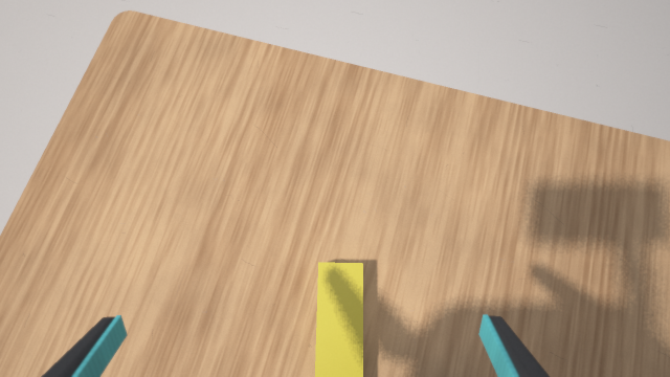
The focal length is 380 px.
So how far away from us is the block near [339, 320] in this picture?
~209 millimeters.

How much distance separates the camera from point [151, 183]?
~250 millimeters.

Quick one: depth of point [586, 30]?
~274 millimeters.

Need to know the nearer one: point [523, 283] or point [117, 21].
Point [523, 283].

I'm trying to tell which is farther from the camera, point [616, 247] or point [653, 52].
Point [653, 52].

distance camera point [248, 52]
~274 millimeters.

